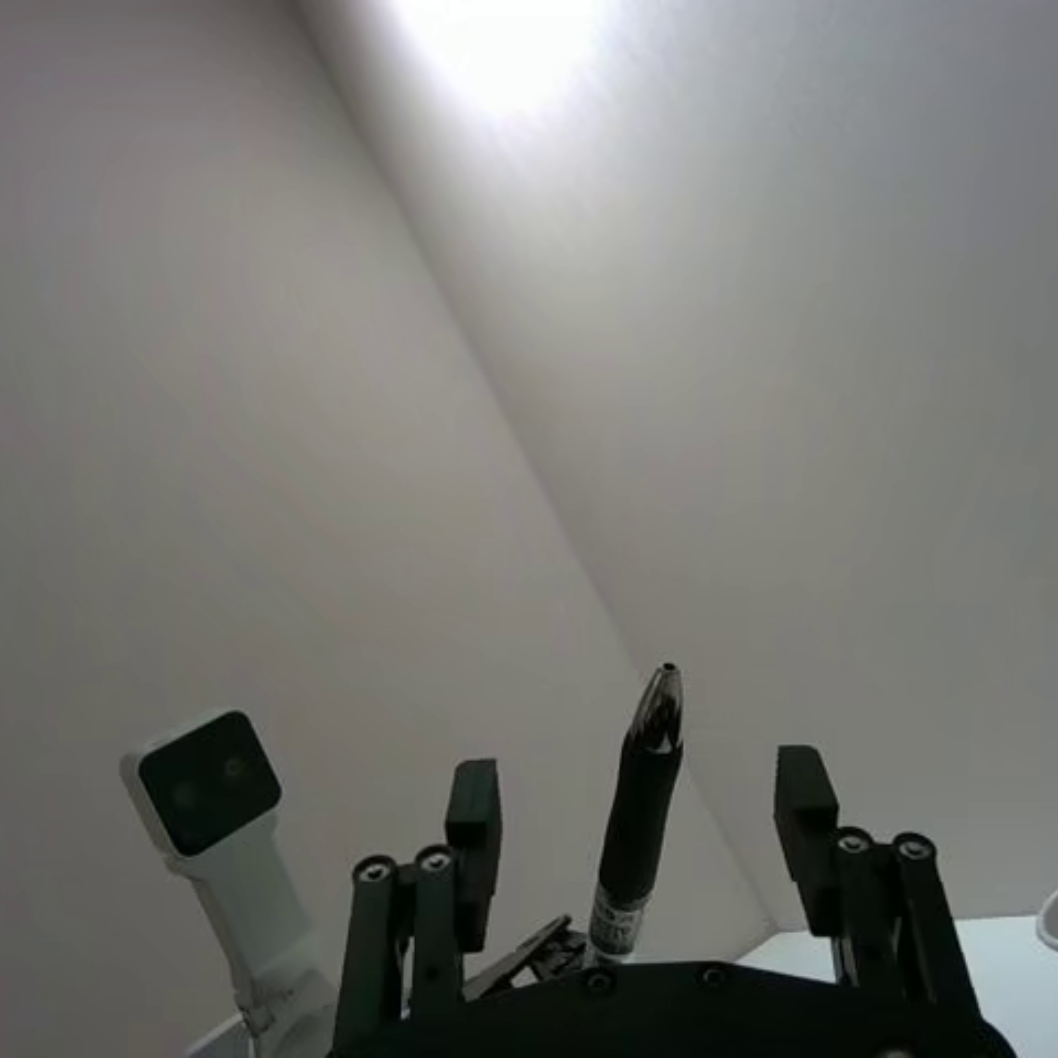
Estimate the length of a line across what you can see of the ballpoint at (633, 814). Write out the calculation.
Actual span ≈ 1.1 cm
Opposite edges: (611, 810), (667, 821)
Span in the image = √((667 − 611)² + (821 − 810)²) = 57 px
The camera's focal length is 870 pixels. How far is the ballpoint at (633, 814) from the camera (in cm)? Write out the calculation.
Depth = focal length × actual span / span in the image = 870 × 1.1 / 57 = 16.8 cm
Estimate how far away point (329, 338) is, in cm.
83.2
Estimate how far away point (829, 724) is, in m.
0.729
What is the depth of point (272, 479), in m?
0.760
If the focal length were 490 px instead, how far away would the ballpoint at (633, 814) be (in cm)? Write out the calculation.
Depth = focal length × actual span / span in the image = 490 × 1.1 / 57 = 9.5 cm
